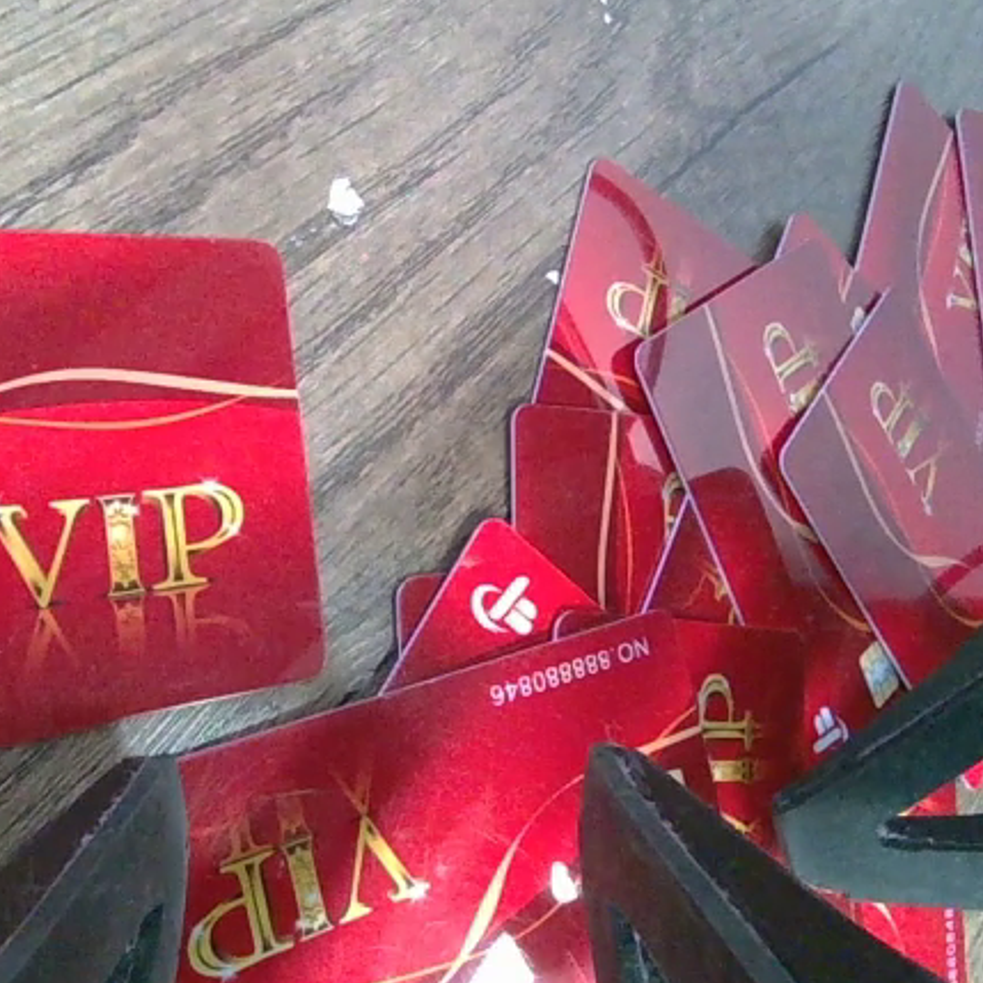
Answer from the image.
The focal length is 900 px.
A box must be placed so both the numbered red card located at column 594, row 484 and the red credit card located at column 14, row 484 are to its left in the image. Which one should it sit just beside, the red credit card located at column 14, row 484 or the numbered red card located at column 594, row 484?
the numbered red card

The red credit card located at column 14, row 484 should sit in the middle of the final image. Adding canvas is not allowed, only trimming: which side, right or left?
right

